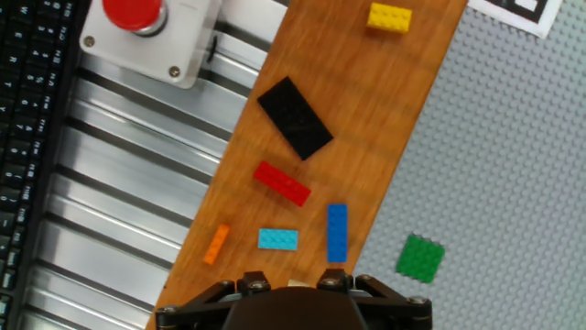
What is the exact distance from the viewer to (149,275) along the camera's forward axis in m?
0.347

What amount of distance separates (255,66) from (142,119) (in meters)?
0.102

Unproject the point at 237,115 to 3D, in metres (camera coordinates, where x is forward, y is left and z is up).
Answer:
(0.340, 0.049, 0.045)

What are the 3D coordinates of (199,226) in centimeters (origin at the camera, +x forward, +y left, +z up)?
(34.4, 8.1, -4.7)

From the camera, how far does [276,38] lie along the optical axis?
33.5cm

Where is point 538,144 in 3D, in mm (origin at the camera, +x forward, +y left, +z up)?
(349, -203, 22)

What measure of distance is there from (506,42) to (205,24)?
243 millimetres

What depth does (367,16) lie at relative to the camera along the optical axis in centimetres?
33.6

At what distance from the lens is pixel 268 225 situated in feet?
1.136

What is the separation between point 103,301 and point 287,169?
190mm

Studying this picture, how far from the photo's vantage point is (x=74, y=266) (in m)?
0.345

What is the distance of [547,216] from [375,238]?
147mm

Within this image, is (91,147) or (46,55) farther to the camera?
(91,147)

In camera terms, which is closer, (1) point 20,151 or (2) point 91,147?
(1) point 20,151

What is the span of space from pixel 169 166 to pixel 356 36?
0.611ft

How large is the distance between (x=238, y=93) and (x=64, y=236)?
18.6cm

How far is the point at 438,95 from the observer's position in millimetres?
342

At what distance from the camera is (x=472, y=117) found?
344mm

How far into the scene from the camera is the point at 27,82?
1.006 feet

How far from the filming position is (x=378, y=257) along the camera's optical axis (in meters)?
0.351
